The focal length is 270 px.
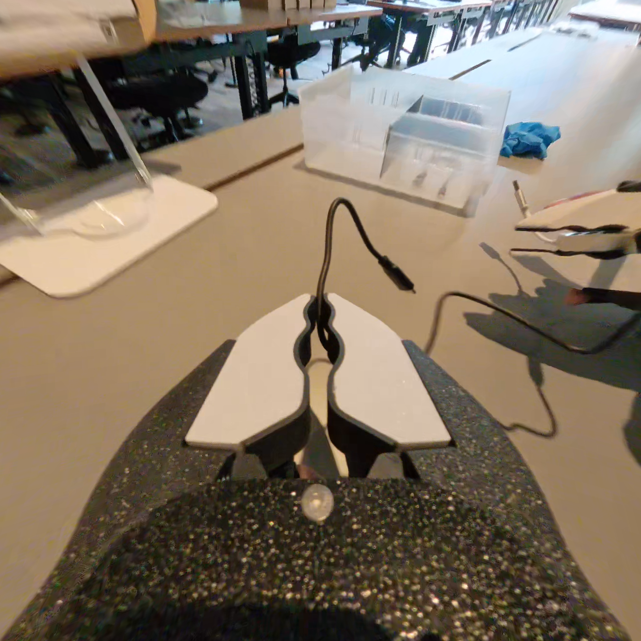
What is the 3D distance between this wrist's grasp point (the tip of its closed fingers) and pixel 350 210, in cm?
24.4

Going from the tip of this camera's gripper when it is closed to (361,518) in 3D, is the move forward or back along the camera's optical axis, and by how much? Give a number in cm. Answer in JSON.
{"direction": "back", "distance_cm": 9.6}

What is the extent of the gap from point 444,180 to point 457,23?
5389 mm

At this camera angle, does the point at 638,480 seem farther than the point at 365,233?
No

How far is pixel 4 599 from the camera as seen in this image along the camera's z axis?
0.464 feet

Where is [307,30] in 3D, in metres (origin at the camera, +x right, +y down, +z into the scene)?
(-0.085, -1.975, 1.829)

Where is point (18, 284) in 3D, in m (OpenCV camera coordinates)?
(-0.305, -0.036, 0.272)

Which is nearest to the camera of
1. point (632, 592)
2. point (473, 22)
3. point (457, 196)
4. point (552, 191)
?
point (632, 592)

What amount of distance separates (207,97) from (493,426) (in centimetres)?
405.6

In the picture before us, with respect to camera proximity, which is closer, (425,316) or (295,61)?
(425,316)

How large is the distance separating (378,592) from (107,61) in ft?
6.314

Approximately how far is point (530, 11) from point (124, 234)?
23.937 ft

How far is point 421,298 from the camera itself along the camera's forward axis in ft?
0.955

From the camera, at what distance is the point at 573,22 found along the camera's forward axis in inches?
105.26

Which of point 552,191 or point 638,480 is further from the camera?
point 552,191

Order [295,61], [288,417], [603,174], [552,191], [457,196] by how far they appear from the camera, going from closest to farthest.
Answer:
[288,417], [457,196], [552,191], [603,174], [295,61]

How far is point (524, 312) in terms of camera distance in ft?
0.936

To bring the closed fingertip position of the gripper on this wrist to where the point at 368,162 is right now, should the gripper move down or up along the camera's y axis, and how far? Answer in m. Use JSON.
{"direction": "up", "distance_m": 0.230}

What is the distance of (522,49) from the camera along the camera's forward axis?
1.348 m

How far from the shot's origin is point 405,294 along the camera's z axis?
0.293 m

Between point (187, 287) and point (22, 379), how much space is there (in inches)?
5.69

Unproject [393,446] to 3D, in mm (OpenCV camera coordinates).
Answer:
(17, 29, 62)

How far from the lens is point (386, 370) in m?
0.082

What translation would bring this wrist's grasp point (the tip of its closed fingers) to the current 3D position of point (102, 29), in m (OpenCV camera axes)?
(-0.216, -0.278, 0.125)

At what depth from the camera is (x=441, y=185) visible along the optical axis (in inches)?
15.33

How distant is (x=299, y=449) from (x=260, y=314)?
202 millimetres

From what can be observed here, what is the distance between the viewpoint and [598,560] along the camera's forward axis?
0.166 meters
